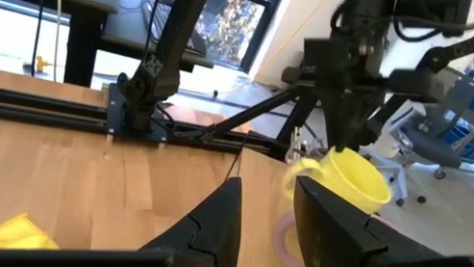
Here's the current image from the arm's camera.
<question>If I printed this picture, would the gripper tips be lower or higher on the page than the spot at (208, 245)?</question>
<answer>Higher.</answer>
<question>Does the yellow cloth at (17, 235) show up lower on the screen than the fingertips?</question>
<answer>Yes.</answer>
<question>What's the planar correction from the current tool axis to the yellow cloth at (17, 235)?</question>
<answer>29.5 cm left, 20.2 cm down.</answer>
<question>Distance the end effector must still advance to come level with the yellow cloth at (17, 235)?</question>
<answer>About 23.0 cm.</answer>
